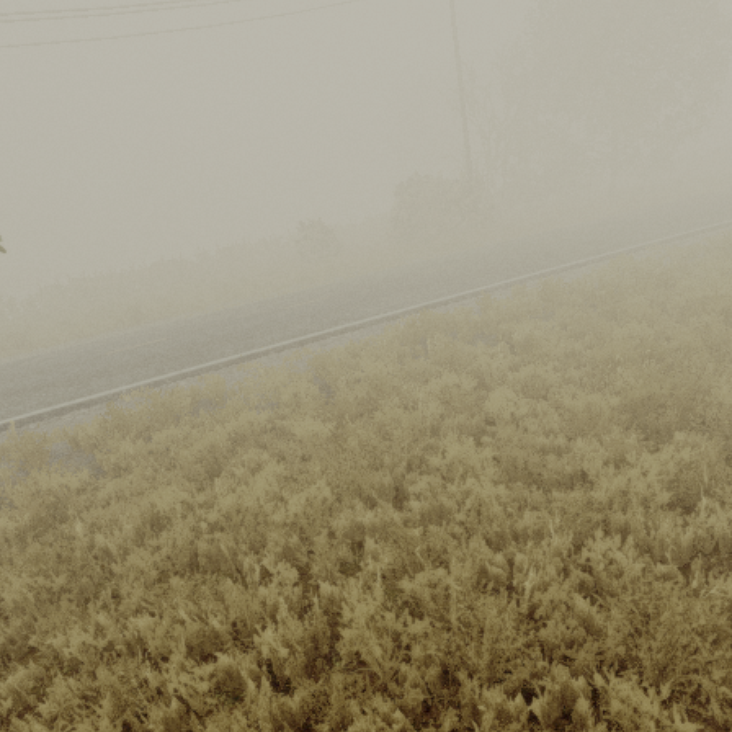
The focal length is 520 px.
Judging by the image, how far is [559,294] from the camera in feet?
38.2

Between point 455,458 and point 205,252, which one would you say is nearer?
point 455,458

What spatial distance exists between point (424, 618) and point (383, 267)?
1988 centimetres

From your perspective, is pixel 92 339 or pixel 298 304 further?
pixel 92 339

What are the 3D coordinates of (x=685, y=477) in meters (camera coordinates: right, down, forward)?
(2.82, 1.01, 4.61)

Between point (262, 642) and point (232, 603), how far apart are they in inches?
22.5

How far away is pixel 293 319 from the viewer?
14255mm

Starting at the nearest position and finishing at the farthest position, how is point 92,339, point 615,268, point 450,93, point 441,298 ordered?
point 615,268 → point 441,298 → point 92,339 → point 450,93

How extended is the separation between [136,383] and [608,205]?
27.1m

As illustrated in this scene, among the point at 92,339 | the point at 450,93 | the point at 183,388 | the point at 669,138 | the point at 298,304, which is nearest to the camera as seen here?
the point at 183,388

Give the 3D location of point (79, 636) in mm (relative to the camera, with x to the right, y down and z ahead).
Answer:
(-2284, 2156, 3895)

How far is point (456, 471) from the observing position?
5291 millimetres

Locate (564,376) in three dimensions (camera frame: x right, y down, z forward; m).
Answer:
(2.93, 0.20, 7.84)

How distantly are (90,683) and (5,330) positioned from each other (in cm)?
2326

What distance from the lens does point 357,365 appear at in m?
9.85

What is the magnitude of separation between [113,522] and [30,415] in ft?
18.8

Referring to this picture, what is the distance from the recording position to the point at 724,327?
8175 mm

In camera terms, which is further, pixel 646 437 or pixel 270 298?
pixel 270 298

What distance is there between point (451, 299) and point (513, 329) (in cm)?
405

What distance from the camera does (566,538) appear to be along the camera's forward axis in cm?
413

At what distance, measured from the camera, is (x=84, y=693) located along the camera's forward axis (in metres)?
3.54

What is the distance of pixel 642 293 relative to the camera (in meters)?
10.6

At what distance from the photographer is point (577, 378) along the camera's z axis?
302 inches
